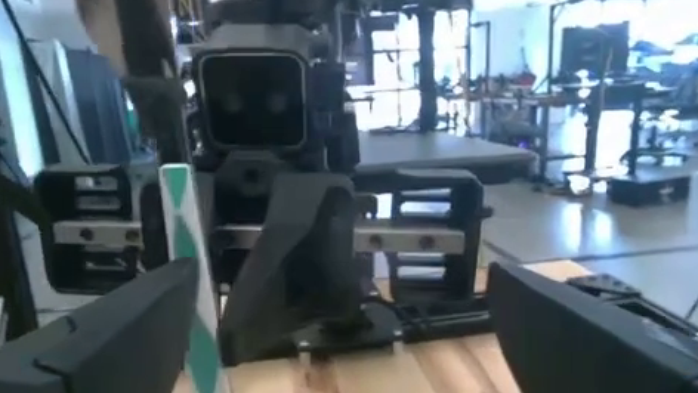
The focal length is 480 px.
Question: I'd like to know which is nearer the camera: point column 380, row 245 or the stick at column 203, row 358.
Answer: The stick at column 203, row 358

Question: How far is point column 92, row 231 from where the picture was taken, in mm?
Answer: 193 mm

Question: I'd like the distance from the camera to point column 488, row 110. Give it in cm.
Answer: 479.2 cm

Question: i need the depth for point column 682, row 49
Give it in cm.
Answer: 464.9 cm

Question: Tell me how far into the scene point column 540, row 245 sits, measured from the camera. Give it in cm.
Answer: 320.3 cm

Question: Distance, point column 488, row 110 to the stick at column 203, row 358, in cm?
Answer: 495.2 cm

